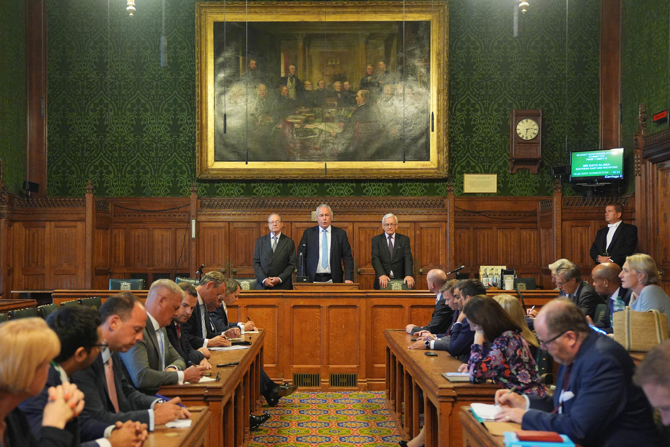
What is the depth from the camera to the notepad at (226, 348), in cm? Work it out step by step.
Opposite edges: (209, 349), (249, 346)
Physical size parallel to the image plane ≈ 33.5 cm
Size in the image = √((249 - 209)² + (349 - 346)²) = 40 px
Focal length ≈ 590 px
Distance = focal length · physical size / size in the image = 590 · 33.5 / 40 = 494.1 cm
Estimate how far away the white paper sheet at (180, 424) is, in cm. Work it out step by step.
Opposite edges: (165, 423), (191, 423)
Physical size parallel to the image plane ≈ 11.8 cm
Size in the image = 191 - 165 = 26 px
Distance = focal length · physical size / size in the image = 590 · 11.8 / 26 = 267.8 cm
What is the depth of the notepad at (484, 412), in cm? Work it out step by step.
Opposite edges: (470, 405), (501, 409)
Physical size parallel to the image plane ≈ 14.8 cm
Size in the image = √((501 - 470)² + (409 - 405)²) = 31 px
Distance = focal length · physical size / size in the image = 590 · 14.8 / 31 = 281.7 cm
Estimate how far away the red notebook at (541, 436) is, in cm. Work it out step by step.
Opposite edges: (516, 435), (561, 437)
Physical size parallel to the image plane ≈ 17.2 cm
Size in the image = √((561 - 516)² + (437 - 435)²) = 45 px
Distance = focal length · physical size / size in the image = 590 · 17.2 / 45 = 225.5 cm
